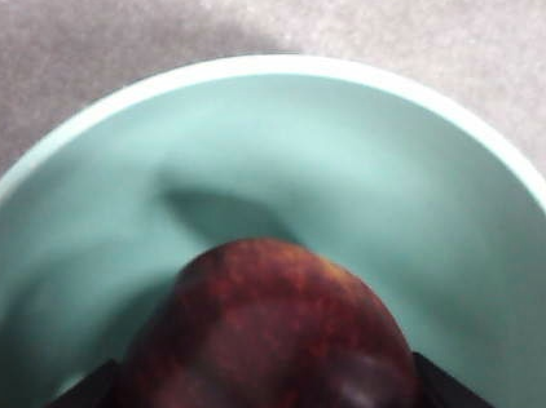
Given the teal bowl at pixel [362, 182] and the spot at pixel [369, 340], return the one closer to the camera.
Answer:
The spot at pixel [369, 340] is nearer.
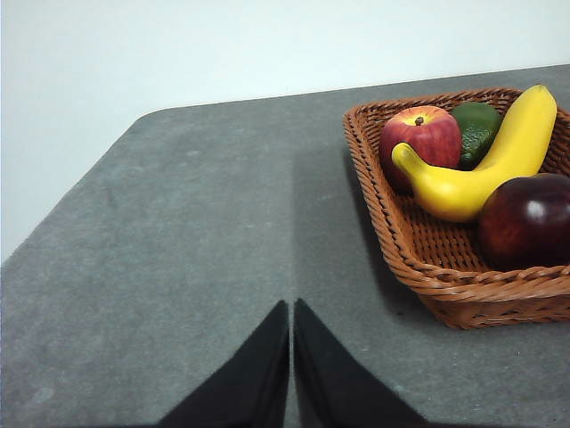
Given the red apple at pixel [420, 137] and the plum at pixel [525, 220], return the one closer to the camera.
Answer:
The plum is nearer.
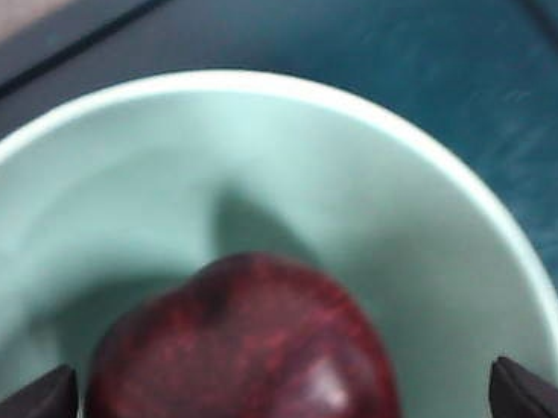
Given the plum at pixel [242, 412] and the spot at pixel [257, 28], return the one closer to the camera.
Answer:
The plum at pixel [242, 412] is nearer.
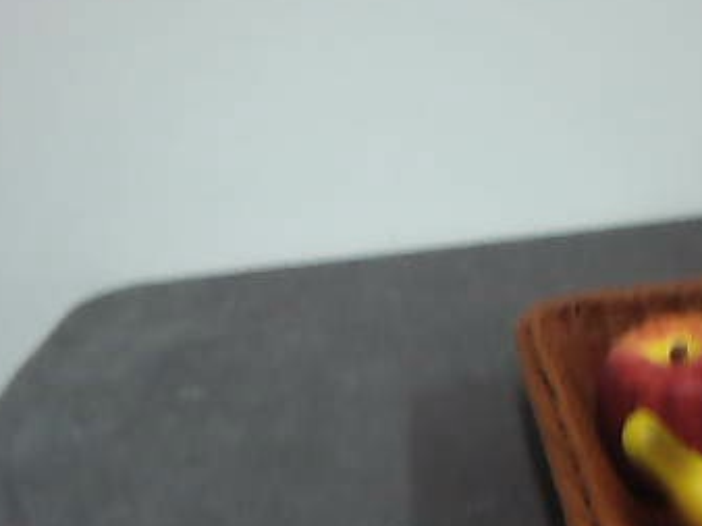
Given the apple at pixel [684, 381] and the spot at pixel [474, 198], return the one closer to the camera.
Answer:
The apple at pixel [684, 381] is nearer.
